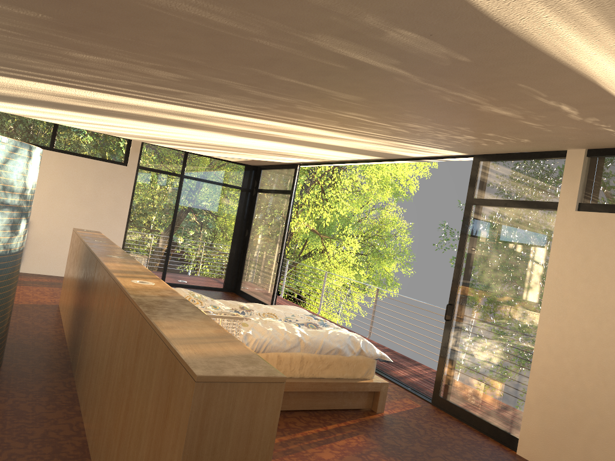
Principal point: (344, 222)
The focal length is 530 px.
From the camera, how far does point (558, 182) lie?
4347mm

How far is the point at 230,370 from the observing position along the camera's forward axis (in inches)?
69.4

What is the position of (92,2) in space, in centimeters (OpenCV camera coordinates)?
(-58, -50, 121)

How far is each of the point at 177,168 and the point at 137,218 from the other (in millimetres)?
1128

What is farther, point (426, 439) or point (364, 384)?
point (364, 384)

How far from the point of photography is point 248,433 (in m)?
1.74

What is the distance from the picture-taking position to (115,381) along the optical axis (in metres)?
2.72

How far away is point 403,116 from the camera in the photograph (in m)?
2.80

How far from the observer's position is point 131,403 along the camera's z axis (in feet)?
7.66

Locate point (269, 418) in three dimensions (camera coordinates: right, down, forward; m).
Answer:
(-0.25, 0.66, 1.78)

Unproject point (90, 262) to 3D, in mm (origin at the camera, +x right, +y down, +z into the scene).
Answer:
(-2128, 336, 4451)

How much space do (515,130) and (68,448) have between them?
321 cm

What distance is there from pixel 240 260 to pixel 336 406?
616cm

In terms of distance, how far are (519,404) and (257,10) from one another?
13.2 ft

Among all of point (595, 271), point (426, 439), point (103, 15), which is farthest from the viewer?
point (426, 439)

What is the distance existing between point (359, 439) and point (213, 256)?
6669mm

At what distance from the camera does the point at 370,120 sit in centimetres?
302

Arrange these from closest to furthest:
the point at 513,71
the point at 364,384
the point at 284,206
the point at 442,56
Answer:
the point at 442,56, the point at 513,71, the point at 364,384, the point at 284,206

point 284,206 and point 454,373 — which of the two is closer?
point 454,373

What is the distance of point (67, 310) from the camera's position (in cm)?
552

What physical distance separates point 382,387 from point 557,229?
1.99m

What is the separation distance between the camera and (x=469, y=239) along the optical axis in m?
5.10

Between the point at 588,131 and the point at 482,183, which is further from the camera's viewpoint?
the point at 482,183
